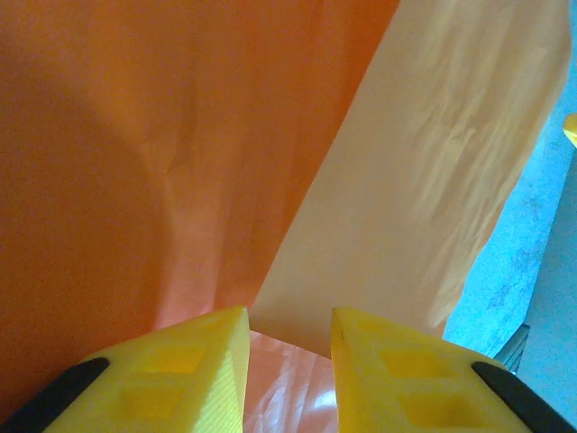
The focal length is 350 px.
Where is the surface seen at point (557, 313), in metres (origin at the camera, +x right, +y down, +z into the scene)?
(0.379, 0.138, 0.489)

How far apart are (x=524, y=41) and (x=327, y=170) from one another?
18.0cm

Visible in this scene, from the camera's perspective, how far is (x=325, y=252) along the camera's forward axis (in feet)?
0.44

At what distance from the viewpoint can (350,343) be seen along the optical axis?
72 mm

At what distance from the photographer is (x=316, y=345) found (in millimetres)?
148

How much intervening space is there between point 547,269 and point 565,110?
0.840 ft

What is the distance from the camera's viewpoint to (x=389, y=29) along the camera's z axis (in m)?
0.13

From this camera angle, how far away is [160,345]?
0.231ft

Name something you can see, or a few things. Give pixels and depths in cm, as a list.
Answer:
- paper [135,136]: 7.6 cm

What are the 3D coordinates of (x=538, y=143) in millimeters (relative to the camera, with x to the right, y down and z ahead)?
(209, -59, 291)

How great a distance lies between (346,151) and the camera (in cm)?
12.7

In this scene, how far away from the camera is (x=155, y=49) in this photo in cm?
7.4

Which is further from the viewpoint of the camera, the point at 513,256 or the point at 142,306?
the point at 513,256

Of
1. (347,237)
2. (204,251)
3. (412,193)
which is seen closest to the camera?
(204,251)

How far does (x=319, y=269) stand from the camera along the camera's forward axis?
135 millimetres

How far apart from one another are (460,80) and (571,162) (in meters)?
0.33

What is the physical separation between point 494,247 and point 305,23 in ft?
0.86

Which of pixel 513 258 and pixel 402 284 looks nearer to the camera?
pixel 402 284
